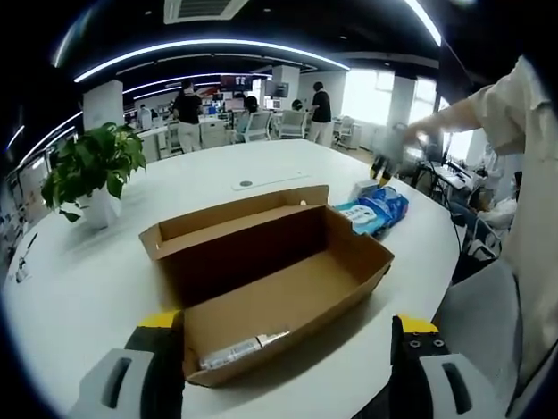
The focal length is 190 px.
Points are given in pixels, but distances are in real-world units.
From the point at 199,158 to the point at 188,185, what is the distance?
31.6 cm

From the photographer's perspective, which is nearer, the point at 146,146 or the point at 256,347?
the point at 256,347

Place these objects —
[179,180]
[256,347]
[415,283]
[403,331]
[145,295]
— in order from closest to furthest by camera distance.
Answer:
[403,331] → [256,347] → [145,295] → [415,283] → [179,180]

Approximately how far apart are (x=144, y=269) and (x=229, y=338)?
0.222m

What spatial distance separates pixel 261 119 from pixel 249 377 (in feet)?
9.167

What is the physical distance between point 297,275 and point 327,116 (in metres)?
3.644

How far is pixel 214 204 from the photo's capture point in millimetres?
487

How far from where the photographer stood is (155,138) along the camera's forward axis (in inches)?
95.93

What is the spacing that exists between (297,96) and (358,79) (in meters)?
2.112

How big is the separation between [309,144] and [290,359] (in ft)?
3.845

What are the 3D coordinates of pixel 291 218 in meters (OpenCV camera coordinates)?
(0.020, 0.014, 0.298)

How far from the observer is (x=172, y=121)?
7.695 feet

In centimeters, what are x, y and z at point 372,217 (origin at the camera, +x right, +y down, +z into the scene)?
(20.7, 1.4, 38.1)

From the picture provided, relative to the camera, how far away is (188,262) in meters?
0.225

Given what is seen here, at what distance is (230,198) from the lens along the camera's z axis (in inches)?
20.16

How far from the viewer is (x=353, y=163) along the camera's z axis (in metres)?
0.878

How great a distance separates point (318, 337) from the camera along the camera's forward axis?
0.680 ft

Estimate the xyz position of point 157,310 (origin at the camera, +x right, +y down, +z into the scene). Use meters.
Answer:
(-0.196, 0.151, 0.219)

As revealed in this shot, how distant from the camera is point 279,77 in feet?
15.798

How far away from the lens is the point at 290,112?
116.63 inches

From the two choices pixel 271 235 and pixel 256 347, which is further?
pixel 271 235

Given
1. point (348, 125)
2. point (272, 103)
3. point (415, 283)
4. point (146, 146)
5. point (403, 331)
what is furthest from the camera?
point (348, 125)
